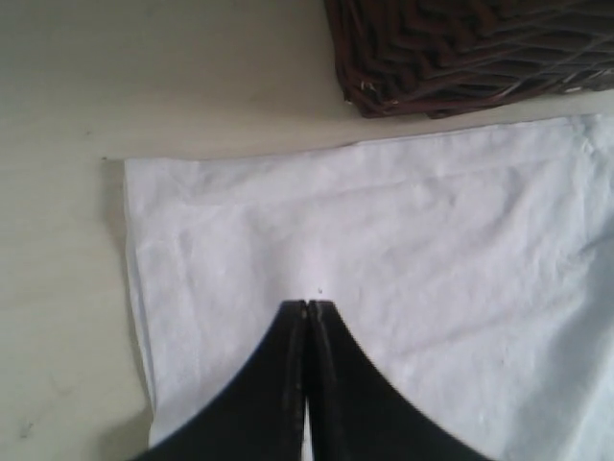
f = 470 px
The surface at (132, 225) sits 9.2 inches from the camera.
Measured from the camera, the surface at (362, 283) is 10.2 inches away.
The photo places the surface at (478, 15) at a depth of 6.5 inches.
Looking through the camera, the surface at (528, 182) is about 11.7 inches away.
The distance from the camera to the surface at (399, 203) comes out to 10.7 inches.
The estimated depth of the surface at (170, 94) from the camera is 9.7 inches.
